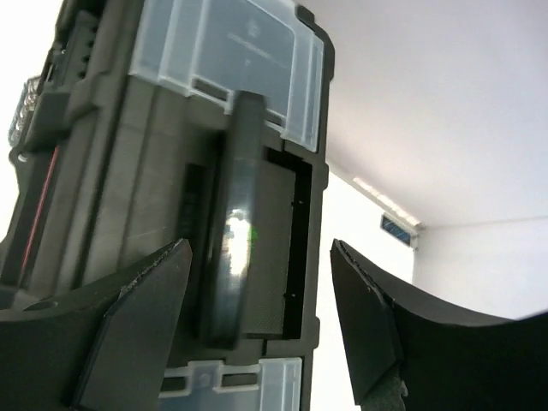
[request] Estimate depth: the point at (499, 274). (Unit: m)
[reply] about 0.596m
[request] which is deeper the point at (163, 314) or the point at (19, 82)
[reply] the point at (19, 82)
[request] Quick one: the point at (474, 199) nearer the lens than the point at (456, 101)? True or false?
[reply] false
[request] Where along the depth axis is the point at (283, 309), counting from the camera, in m?
[reply] about 0.232m
[request] Distance of the point at (408, 284) from the lens, in m?
[reply] about 0.096m
[request] Please give distance of the point at (408, 284) from the point at (163, 314). (Unit: m)
[reply] about 0.081m
[request] Please compute the straight-line distance between the point at (19, 82) and the point at (456, 101). (Unit: m)
[reply] about 0.477m
